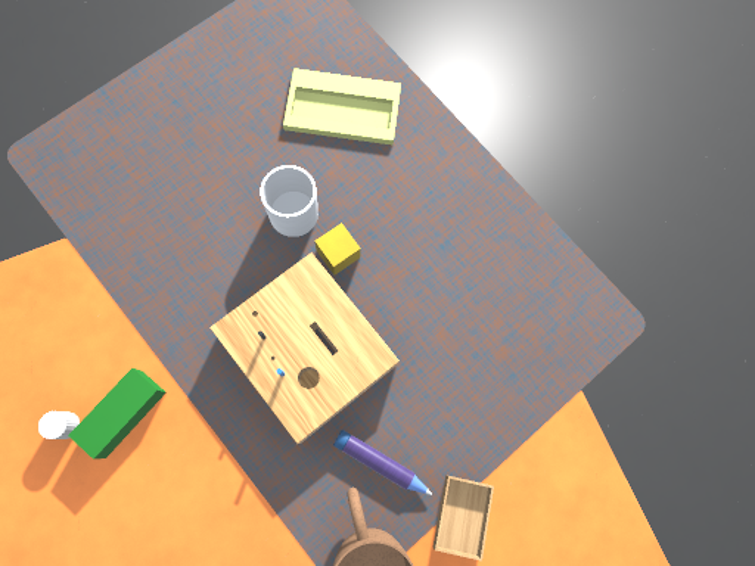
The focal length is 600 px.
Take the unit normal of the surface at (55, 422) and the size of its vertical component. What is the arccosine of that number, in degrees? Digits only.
1
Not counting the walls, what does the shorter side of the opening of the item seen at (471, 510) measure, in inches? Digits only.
1.6
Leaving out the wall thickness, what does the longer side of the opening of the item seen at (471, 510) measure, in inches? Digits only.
2.5
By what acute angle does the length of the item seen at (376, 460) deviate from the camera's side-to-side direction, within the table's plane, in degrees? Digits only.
30
